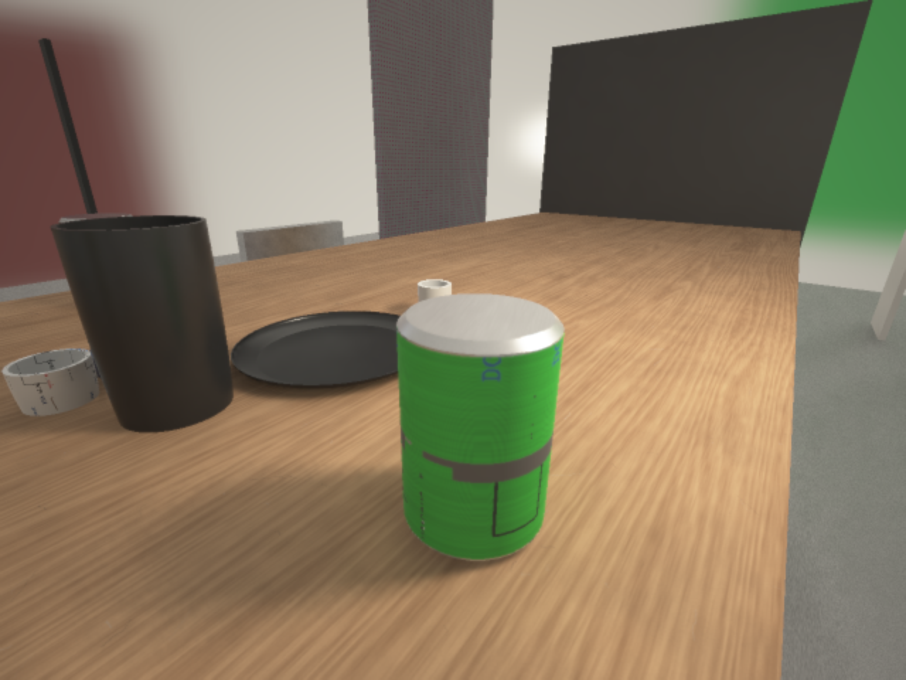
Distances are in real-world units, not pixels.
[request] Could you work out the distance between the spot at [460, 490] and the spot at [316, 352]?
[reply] 277 mm
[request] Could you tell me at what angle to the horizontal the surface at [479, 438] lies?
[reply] 90 degrees
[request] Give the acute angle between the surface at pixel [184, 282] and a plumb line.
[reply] 0 degrees
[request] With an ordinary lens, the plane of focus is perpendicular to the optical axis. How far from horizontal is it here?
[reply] 69 degrees
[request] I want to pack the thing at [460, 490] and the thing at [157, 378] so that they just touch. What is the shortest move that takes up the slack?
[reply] 165 mm
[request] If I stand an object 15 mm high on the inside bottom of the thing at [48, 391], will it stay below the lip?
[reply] yes
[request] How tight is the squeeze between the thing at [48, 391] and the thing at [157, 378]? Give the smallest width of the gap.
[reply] 29 mm
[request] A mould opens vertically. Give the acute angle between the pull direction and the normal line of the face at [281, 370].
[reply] 0 degrees
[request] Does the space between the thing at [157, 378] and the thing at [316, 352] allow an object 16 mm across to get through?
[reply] no
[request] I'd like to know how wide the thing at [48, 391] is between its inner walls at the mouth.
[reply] 44 mm
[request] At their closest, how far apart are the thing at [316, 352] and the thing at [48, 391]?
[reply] 95 mm
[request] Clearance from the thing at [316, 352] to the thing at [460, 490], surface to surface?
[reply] 111 mm
